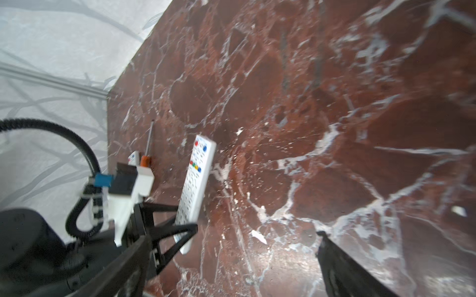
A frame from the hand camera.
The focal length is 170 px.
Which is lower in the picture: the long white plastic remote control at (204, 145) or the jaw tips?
The jaw tips.
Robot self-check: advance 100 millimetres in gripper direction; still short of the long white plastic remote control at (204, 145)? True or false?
True.
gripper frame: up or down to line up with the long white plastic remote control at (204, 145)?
Down.
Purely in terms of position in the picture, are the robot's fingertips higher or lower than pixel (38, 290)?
Higher.
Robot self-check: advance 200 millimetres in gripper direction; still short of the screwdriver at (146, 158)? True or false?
True.
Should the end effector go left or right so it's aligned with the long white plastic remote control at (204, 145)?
Left.
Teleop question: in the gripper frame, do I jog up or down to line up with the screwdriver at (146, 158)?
Down.
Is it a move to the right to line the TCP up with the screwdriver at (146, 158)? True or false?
False.
